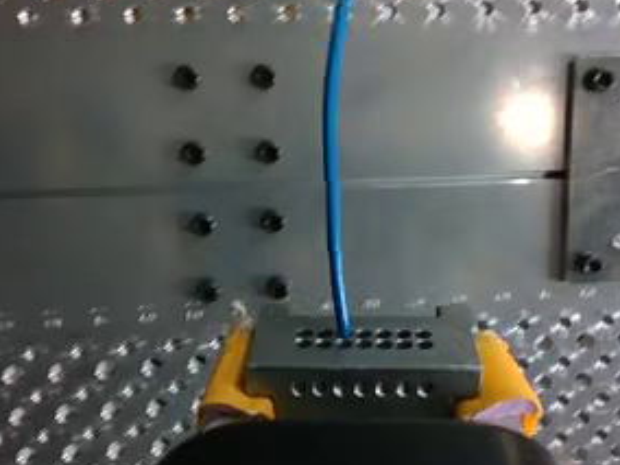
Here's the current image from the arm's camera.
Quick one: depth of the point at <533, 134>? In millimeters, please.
approx. 280 millimeters
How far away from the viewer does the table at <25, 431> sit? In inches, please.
approx. 12.0 inches
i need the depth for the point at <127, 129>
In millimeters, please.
approx. 276 millimeters
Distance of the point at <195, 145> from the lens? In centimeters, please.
approx. 27.8 centimeters
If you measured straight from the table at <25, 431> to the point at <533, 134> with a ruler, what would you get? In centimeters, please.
approx. 26.1 centimeters
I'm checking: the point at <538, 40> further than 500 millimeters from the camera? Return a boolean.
false
